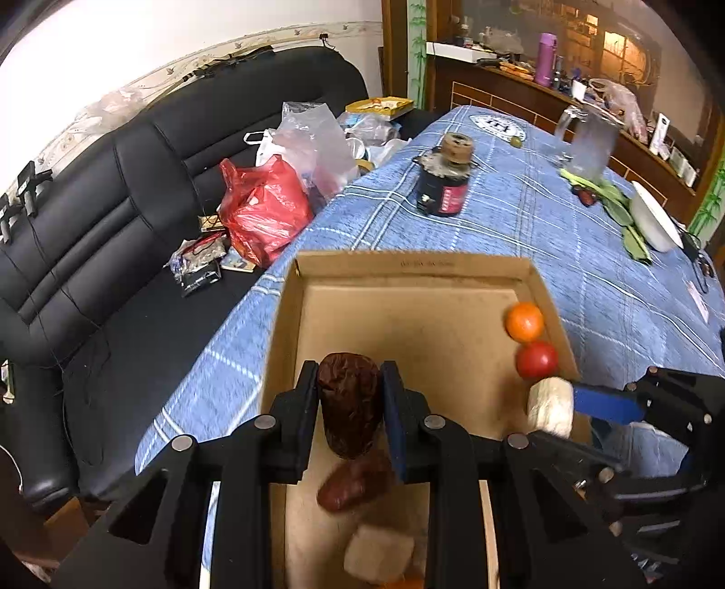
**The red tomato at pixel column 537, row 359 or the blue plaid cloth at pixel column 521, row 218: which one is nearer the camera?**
red tomato

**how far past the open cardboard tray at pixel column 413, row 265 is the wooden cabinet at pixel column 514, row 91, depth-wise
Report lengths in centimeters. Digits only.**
45.7

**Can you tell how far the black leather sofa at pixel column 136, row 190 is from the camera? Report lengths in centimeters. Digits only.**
62.2

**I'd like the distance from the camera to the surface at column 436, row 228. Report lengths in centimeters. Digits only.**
27.8

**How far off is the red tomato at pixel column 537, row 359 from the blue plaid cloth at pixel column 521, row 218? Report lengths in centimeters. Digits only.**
20.0

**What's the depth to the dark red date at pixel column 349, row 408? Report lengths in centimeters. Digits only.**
10.1

